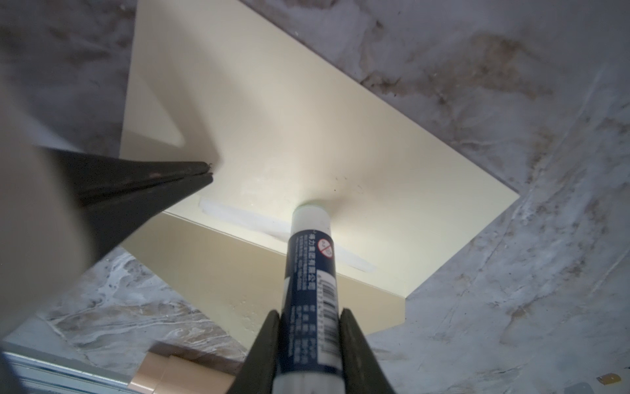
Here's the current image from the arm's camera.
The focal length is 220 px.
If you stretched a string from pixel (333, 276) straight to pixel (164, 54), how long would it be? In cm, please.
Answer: 11.6 centimeters
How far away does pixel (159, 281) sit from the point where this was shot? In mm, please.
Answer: 162 millimeters
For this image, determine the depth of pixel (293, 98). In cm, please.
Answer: 10.6 centimeters
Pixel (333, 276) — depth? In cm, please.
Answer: 10.0 centimeters
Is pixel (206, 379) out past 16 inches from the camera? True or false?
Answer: False
